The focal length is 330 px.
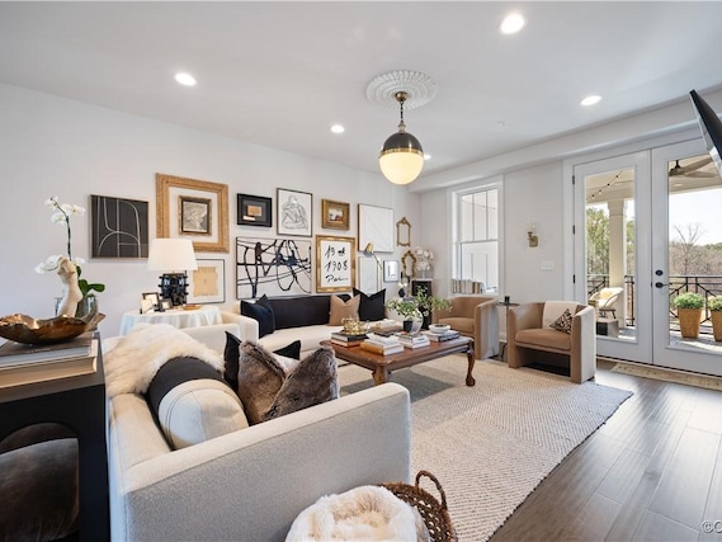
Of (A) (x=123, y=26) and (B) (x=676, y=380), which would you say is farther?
(B) (x=676, y=380)

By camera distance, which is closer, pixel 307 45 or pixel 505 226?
pixel 307 45

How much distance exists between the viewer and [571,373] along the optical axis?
3.04m

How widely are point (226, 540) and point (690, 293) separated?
449cm

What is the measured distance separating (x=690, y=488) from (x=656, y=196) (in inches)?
121

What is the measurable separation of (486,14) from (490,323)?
309 cm

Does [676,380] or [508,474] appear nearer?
[508,474]

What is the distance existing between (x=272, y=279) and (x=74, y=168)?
83.9 inches

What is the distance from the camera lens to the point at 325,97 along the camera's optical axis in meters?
2.95

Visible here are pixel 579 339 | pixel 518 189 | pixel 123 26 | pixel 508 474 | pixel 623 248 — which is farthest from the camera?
pixel 518 189

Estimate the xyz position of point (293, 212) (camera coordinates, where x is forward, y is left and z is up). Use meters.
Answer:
(4.41, 0.88, 0.78)

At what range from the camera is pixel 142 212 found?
3375 mm

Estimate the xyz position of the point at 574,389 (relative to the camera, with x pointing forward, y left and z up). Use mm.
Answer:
(2880, -1935, -1067)

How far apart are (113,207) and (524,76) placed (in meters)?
3.87

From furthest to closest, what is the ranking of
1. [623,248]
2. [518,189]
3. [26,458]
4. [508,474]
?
[518,189] → [623,248] → [508,474] → [26,458]

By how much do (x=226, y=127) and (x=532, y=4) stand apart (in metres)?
3.03

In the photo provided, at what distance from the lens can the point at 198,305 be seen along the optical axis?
3.39 metres

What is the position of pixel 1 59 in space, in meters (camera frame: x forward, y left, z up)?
(2.49, 2.60, 1.54)

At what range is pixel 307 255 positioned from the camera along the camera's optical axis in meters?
4.53

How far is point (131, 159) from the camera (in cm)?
333

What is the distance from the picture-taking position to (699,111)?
1.35 meters

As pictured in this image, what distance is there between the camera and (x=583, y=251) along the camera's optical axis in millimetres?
4011

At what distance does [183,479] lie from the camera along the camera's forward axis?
0.74m
